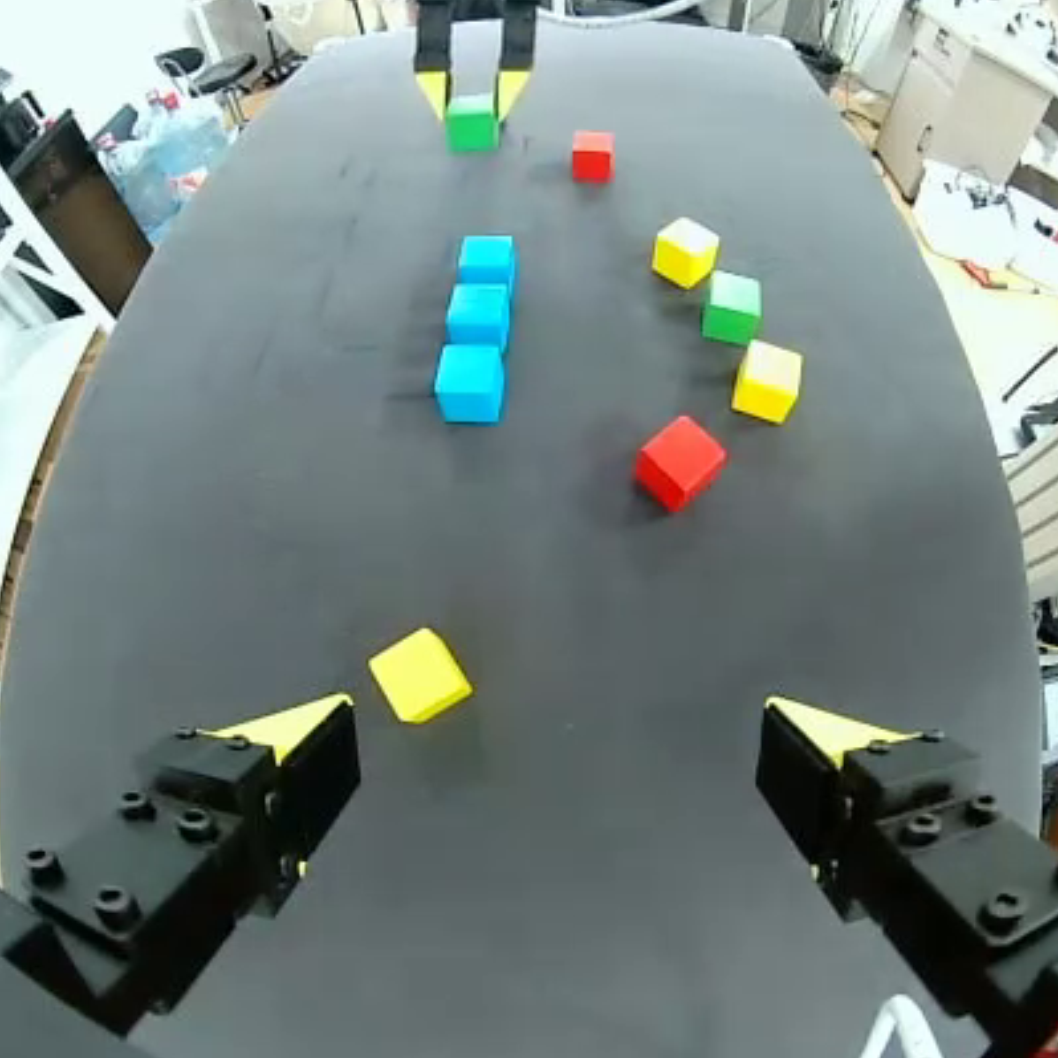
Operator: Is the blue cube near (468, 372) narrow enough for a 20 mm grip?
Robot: No.
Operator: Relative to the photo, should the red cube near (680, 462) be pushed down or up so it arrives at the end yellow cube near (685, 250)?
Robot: Up.
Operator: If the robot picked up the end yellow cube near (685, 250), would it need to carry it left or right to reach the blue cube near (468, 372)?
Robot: Left.
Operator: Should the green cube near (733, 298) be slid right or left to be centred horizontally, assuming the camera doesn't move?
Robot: Left.
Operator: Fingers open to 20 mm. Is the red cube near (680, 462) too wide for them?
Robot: Yes.
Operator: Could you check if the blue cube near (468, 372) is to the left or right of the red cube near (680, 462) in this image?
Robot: Left.
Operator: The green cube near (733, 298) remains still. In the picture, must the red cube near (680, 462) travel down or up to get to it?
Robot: Up.
